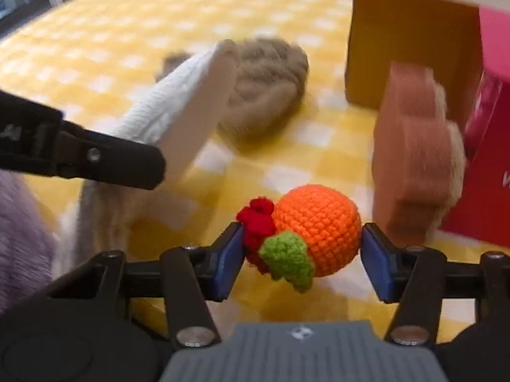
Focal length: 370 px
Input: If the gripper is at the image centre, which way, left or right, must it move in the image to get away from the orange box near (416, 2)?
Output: left
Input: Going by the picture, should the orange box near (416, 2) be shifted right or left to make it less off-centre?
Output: left
